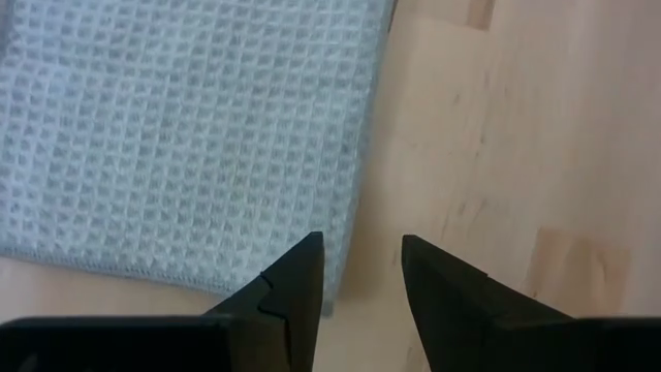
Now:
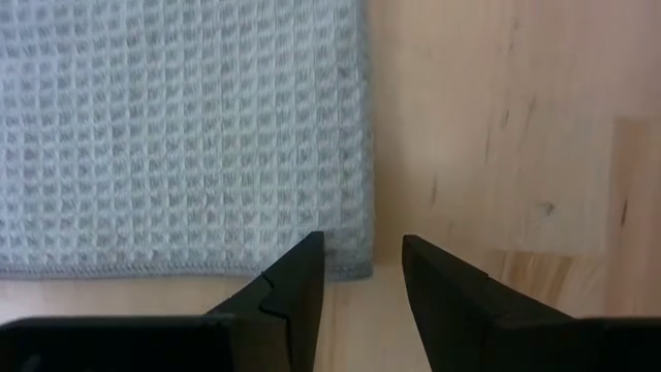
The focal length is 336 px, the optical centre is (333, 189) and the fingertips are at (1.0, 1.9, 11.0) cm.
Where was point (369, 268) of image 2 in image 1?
[335, 308]
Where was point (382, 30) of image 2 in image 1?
[383, 122]
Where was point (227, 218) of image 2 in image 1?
[223, 243]
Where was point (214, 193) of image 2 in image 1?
[217, 220]
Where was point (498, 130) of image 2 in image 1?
[454, 217]
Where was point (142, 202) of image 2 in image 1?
[152, 214]
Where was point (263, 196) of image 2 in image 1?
[259, 231]
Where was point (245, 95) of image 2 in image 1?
[262, 146]
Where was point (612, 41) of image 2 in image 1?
[549, 169]
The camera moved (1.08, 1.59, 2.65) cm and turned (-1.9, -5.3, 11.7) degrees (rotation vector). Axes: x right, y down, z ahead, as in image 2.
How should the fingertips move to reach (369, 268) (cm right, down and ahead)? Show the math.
Same point in image 1: (335, 308)
Lens distortion: small
Without the rotation = (335, 308) rotated by (1.9, 5.3, -11.7) degrees = (389, 291)
Shift in y = 291 - 268 = 23 px
Pixels from centre = 291 - 189 = 102 px
Depth = (focal length * move down - pixels from centre * move ahead) / shift = (336 * 1.59 - 102 * 2.65) / 23 = (534.24 - 270.3) / 23 = 263.94 / 23 = 11.5 cm
Right of the camera = (x - centre x) * depth / focal length = (369 - 333) * 11.5 / 336 = 1.2 cm
Down from the camera = (y - centre y) * depth / focal length = (268 - 189) * 11.5 / 336 = 2.7 cm
Offset = (right, down, depth) - fingertips = (1.2, 2.7, 11.5) - (1.0, 1.9, 11.0) = (0.2, 0.8, 0.5) cm
Is that point where the fingertips would close? yes
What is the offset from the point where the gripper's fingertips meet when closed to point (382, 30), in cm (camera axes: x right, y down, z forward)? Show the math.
Same point in image 1: (383, 122)
Lens distortion: small
Without the rotation = (383, 122) rotated by (1.9, 5.3, -11.7) degrees = (399, 97)
Shift in y = 97 - 30 = 67 px
Pixels from centre = 97 - 189 = -92 px
Depth = (focal length * move down - pixels from centre * move ahead) / shift = (336 * 1.59 - (-92) * 2.65) / 67 = (534.24 - (-243.8)) / 67 = 778.04 / 67 = 11.6 cm
Right of the camera = (x - centre x) * depth / focal length = (382 - 333) * 11.6 / 336 = 1.7 cm
Down from the camera = (y - centre y) * depth / focal length = (30 - 189) * 11.6 / 336 = -5.5 cm
Offset = (right, down, depth) - fingertips = (1.7, -5.5, 11.6) - (1.0, 1.9, 11.0) = (0.7, -7.4, 0.6) cm
Is that point where the fingertips would close? no
